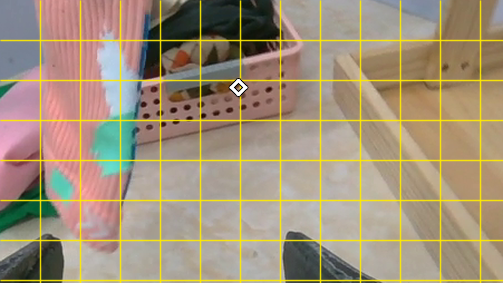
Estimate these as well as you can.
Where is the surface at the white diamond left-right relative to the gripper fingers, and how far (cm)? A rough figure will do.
right: 6

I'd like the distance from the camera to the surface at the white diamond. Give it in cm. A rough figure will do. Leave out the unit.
50

